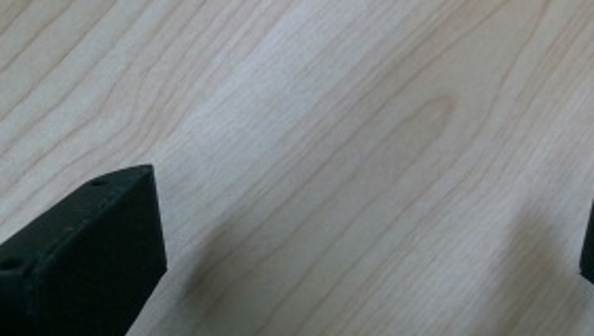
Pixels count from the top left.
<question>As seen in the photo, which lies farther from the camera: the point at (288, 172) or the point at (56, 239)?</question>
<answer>point at (288, 172)</answer>
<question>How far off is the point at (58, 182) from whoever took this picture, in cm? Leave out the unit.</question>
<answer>11.6</answer>
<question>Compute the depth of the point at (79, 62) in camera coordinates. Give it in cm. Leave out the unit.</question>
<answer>12.6</answer>
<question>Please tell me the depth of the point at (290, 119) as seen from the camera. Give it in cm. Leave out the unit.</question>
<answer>11.5</answer>
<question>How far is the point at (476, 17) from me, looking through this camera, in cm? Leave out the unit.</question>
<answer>11.9</answer>
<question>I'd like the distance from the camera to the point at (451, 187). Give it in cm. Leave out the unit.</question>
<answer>10.6</answer>
